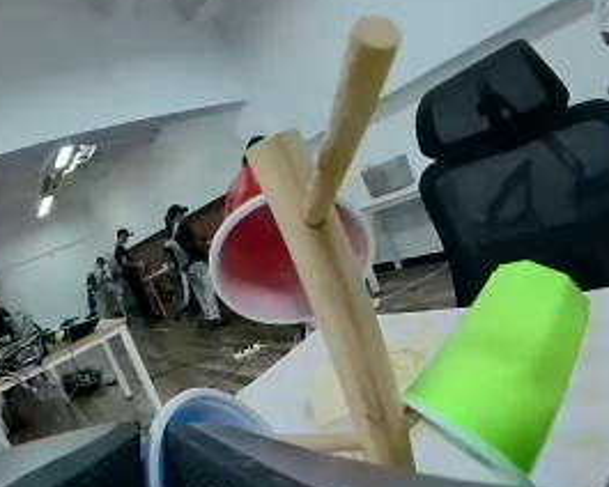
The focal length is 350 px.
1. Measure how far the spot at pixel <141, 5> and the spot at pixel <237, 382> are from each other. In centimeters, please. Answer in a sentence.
As the crow flies, the spot at pixel <141, 5> to the spot at pixel <237, 382> is 365.5 cm.
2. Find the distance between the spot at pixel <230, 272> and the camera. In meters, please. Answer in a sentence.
Measured from the camera, the spot at pixel <230, 272> is 0.162 m away.
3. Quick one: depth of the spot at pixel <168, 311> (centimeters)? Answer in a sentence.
The depth of the spot at pixel <168, 311> is 486.1 cm.
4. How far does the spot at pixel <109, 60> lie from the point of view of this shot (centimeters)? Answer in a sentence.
In this image, the depth of the spot at pixel <109, 60> is roughly 258.1 cm.
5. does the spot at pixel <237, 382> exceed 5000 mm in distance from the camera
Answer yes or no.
no
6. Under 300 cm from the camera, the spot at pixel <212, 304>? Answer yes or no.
no
